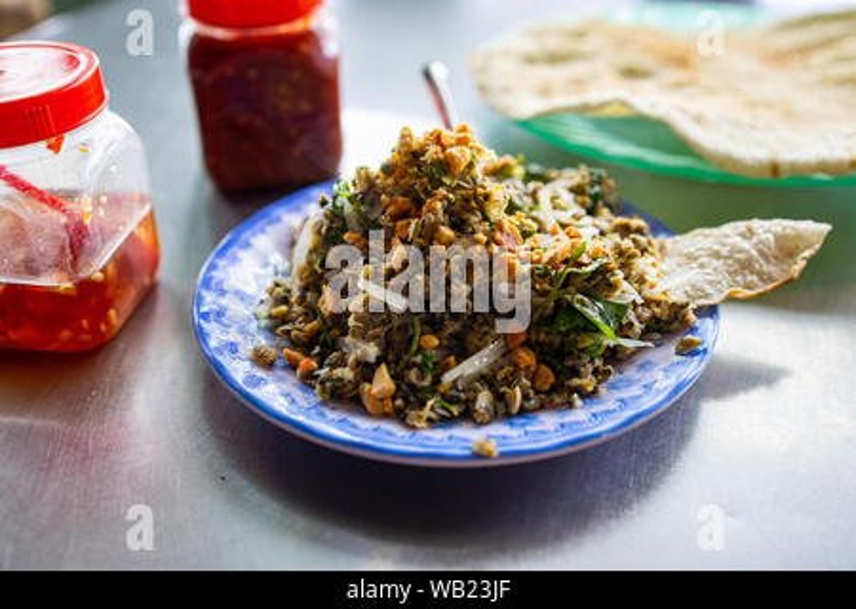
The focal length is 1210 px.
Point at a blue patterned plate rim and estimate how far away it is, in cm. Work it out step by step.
Location: (390, 436)
Edges: (196, 330), (668, 406)
Size in pixels = √((668 − 196)² + (406 − 330)²) = 478 px
Real size ≈ 17.1 cm
Depth = focal length × real size ÷ size in pixels = 1210 × 17.1 ÷ 478 = 43.3 cm
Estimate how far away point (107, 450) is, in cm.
46.3
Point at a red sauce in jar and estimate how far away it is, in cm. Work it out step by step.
Location: (267, 105)
Edges: (250, 35), (290, 187)
Size in pixels = √((290 − 250)² + (187 − 35)²) = 157 px
Real size ≈ 7.6 cm
Depth = focal length × real size ÷ size in pixels = 1210 × 7.6 ÷ 157 = 58.6 cm
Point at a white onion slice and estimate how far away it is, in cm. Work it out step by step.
Location: (305, 244)
Edges: (293, 280), (316, 212)
Size in pixels = √((316 − 293)² + (280 − 212)²) = 72 px
Real size ≈ 3.0 cm
Depth = focal length × real size ÷ size in pixels = 1210 × 3.0 ÷ 72 = 50.4 cm
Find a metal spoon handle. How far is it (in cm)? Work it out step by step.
Location: (442, 92)
Edges: (430, 61), (453, 128)
Size in pixels = √((453 − 430)² + (128 − 61)²) = 71 px
Real size ≈ 3.6 cm
Depth = focal length × real size ÷ size in pixels = 1210 × 3.6 ÷ 71 = 61.4 cm
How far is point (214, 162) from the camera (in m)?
0.607
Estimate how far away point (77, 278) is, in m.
0.475
